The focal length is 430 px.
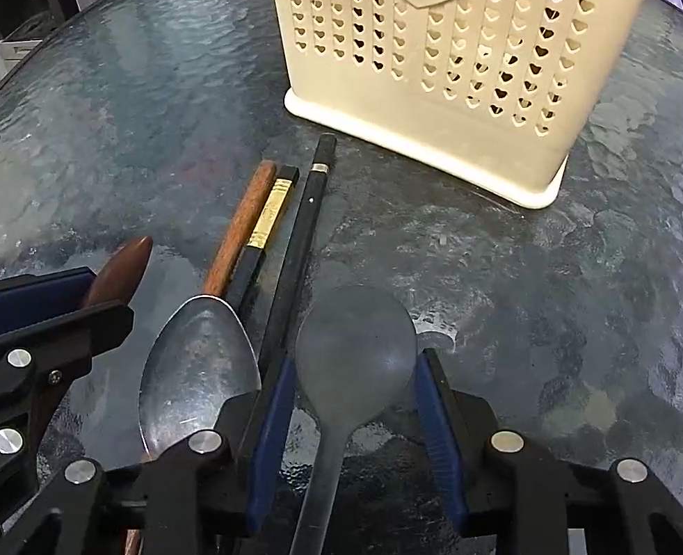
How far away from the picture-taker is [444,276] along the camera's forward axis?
14.9 cm

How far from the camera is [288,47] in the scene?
163 millimetres

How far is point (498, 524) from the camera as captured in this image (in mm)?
66

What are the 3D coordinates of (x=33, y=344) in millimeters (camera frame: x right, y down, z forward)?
(-86, 20, 96)

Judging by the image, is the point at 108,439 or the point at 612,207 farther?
the point at 612,207

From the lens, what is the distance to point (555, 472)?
67 millimetres

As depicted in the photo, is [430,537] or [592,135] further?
[592,135]

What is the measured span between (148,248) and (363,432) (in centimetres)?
9.9

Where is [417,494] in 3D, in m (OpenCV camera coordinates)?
(0.022, 0.064, 0.113)

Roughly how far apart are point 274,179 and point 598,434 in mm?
154

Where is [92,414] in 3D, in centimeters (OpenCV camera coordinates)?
(-8.7, 4.9, 12.5)

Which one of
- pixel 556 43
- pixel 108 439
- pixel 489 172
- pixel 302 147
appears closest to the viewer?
pixel 556 43

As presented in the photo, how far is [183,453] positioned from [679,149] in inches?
10.87

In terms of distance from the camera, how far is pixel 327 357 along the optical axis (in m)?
0.126

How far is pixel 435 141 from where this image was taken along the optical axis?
6.46 inches

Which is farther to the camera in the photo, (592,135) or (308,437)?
(592,135)

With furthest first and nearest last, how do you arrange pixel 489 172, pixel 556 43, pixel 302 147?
pixel 302 147, pixel 489 172, pixel 556 43

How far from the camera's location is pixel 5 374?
8.0cm

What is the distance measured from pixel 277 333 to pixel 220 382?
33 mm

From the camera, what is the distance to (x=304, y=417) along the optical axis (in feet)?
0.410

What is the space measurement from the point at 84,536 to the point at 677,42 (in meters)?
0.495

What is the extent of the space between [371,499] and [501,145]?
0.425 feet

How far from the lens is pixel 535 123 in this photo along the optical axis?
0.428 ft
